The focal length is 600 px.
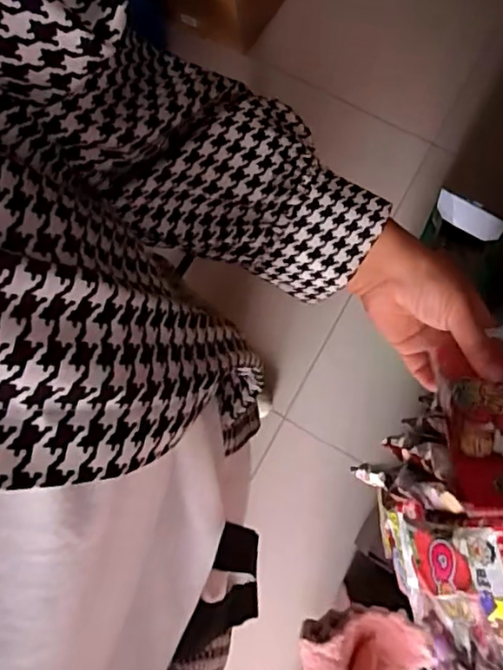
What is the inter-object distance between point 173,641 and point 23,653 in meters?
0.13

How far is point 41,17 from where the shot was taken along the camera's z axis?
18.9 cm

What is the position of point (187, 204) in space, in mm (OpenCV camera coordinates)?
(-38, -85, 368)

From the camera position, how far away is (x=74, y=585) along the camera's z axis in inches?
9.18

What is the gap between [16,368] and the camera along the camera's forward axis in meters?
0.20

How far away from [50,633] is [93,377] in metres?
0.08

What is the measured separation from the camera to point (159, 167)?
336mm

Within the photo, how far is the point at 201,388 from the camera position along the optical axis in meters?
0.27

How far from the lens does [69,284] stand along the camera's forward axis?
0.20 metres

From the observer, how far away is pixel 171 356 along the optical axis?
259 millimetres

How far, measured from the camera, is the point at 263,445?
1469 millimetres

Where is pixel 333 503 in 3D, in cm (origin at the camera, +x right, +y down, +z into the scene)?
(19.5, 35.2, 143.6)

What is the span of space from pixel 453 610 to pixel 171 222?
31.4 centimetres

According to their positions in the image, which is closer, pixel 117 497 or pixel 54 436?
pixel 54 436

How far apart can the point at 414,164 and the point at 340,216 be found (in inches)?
49.06

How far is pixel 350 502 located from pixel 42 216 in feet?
4.31

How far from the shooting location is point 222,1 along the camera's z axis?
4.574 ft

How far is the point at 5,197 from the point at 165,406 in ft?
0.33

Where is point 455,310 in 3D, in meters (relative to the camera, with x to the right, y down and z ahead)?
(0.149, -0.022, 0.422)
